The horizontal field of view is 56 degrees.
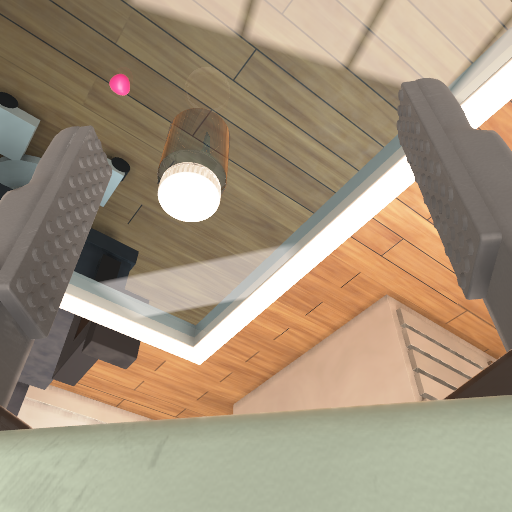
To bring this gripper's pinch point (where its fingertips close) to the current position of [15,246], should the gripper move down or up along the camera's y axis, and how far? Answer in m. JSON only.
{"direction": "down", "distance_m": 0.032}

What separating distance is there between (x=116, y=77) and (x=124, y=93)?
0.018m

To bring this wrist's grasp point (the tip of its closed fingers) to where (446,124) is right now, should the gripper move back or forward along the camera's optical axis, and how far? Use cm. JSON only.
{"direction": "back", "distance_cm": 2.8}

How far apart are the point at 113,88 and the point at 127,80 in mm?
18

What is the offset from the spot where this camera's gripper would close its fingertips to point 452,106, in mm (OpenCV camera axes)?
(47, 1, -23)

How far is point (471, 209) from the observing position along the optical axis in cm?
8.2

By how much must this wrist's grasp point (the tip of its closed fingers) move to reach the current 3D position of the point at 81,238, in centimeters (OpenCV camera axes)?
(-4.0, 3.0, -1.5)

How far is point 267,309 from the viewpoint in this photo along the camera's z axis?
2416 mm

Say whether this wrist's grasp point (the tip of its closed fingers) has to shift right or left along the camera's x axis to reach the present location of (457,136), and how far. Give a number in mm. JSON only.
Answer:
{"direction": "right", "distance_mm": 44}

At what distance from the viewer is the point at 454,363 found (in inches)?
89.59

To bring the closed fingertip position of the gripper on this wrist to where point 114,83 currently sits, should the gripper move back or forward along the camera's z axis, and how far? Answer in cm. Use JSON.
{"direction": "forward", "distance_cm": 38.9}

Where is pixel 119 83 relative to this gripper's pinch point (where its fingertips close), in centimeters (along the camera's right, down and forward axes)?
(-14.5, -15.2, 38.8)

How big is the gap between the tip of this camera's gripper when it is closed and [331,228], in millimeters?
559

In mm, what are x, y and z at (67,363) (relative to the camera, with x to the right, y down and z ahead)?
(-458, 261, 1162)

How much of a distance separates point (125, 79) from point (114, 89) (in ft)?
0.053

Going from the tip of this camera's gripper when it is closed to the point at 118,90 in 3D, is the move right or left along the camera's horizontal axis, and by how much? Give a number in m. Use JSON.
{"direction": "left", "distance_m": 0.147}

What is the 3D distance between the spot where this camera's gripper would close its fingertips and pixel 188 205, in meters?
0.368

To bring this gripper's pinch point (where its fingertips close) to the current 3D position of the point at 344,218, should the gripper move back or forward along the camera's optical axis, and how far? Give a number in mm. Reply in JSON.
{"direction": "forward", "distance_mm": 535}

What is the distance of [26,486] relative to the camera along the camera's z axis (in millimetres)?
41

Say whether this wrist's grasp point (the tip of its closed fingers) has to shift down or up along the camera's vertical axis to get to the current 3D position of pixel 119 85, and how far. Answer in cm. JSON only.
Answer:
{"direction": "up", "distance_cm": 15.1}
